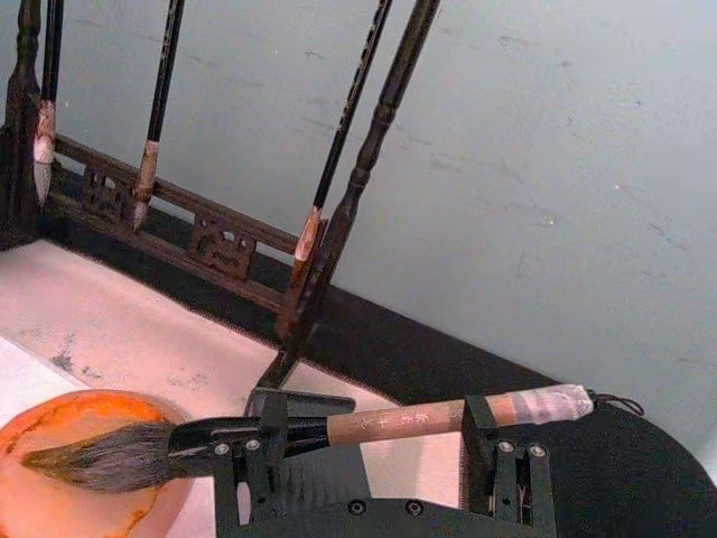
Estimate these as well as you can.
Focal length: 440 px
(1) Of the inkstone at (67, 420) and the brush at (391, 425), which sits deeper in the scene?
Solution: inkstone
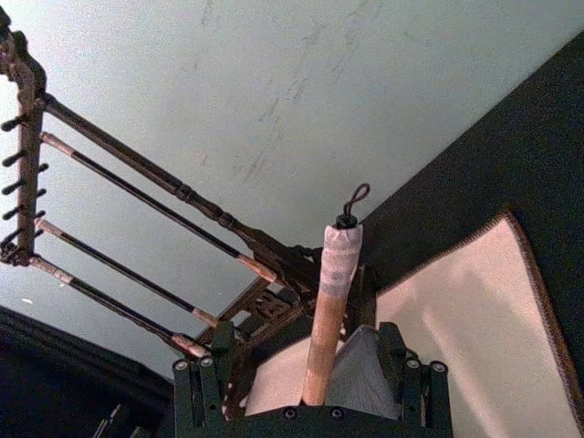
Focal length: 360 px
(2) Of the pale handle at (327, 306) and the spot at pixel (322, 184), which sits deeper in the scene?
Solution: spot at pixel (322, 184)
